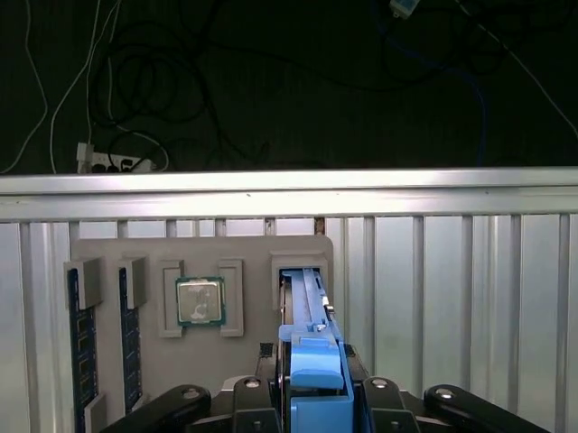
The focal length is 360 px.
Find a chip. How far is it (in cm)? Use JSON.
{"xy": [200, 300], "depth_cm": 27.0}
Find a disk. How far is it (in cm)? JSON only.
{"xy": [306, 302], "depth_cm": 18.7}
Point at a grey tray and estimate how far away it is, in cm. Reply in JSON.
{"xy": [118, 257], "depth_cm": 27.7}
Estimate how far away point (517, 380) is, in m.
0.293
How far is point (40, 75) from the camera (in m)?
1.092
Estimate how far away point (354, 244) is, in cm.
28.8
